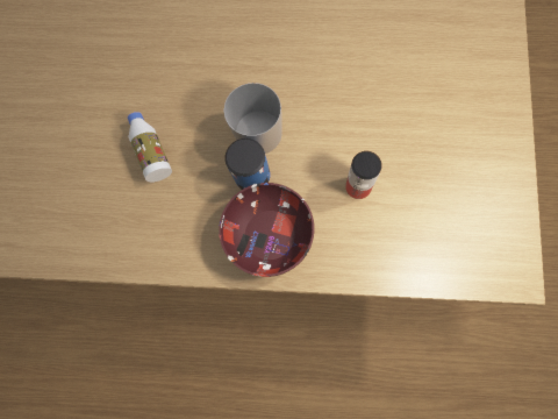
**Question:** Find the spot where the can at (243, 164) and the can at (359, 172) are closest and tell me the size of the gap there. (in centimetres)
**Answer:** 15.5 centimeters

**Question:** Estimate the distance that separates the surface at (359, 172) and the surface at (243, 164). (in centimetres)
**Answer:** 20.9 centimeters

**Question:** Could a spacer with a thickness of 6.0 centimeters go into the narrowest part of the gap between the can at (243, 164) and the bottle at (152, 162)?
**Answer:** yes

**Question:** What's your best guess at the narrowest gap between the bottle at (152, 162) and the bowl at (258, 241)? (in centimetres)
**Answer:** 15.0 centimeters

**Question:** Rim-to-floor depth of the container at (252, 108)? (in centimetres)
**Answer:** 10.1 centimeters

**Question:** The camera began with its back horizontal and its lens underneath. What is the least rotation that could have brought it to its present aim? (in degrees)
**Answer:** 15 degrees

